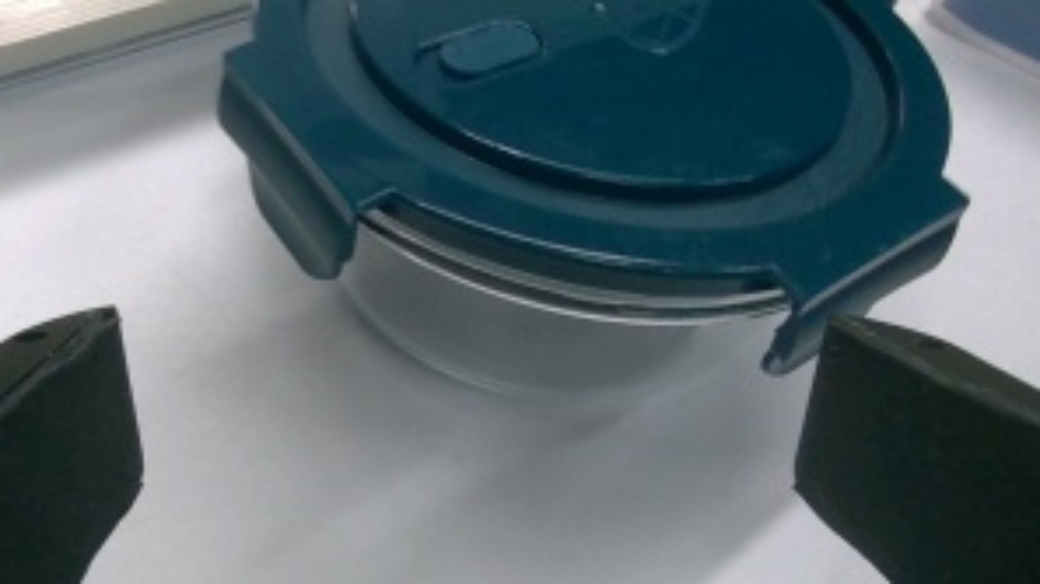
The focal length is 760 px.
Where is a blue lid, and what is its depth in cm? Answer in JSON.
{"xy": [642, 113], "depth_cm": 14.5}
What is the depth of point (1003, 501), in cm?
7.0
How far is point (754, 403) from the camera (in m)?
0.193
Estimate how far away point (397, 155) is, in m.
0.134
